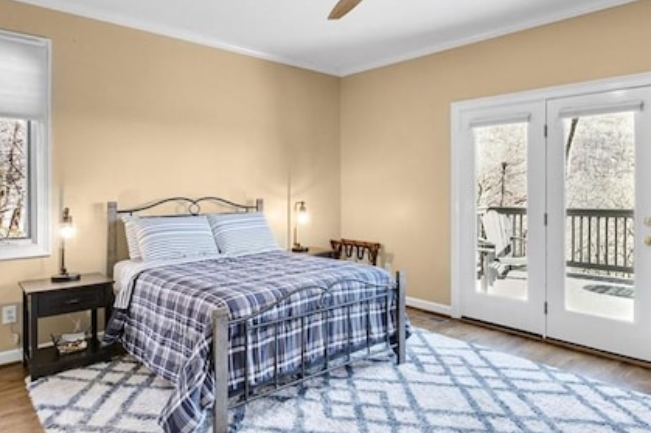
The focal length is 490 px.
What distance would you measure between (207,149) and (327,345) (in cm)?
243

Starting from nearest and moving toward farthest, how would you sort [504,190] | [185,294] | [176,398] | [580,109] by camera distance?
1. [176,398]
2. [185,294]
3. [580,109]
4. [504,190]

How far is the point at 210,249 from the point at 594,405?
2979 mm

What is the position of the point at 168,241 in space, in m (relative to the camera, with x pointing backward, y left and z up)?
(-3.95, 1.19, -0.18)

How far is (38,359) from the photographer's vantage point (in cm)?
348

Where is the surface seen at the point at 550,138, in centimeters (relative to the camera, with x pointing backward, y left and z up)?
(-374, -183, 63)

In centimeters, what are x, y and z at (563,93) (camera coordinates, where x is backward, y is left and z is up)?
(-364, -189, 98)

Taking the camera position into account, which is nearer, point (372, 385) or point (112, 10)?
point (372, 385)

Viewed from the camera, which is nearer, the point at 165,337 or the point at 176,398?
the point at 176,398

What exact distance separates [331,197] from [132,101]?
2.37 m

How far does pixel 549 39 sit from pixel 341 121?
2.64 meters

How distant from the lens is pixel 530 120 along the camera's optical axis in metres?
3.88

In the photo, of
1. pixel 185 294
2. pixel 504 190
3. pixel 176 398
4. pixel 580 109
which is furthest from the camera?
pixel 504 190

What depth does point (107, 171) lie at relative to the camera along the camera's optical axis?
13.7 ft

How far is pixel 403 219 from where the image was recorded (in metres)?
5.11

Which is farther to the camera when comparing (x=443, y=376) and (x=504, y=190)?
(x=504, y=190)

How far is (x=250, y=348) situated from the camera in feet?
9.03

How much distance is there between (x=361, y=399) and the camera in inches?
114

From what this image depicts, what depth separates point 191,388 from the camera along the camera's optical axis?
8.12 feet

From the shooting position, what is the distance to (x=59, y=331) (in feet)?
13.1

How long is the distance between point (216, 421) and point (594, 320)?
9.15ft

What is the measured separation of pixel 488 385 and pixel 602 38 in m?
2.66

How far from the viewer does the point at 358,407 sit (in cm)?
282
